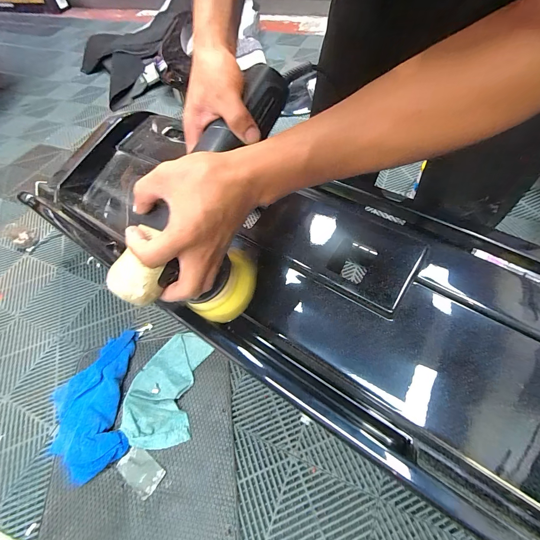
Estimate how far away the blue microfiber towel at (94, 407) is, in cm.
76.7
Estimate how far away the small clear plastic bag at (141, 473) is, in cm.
69.1
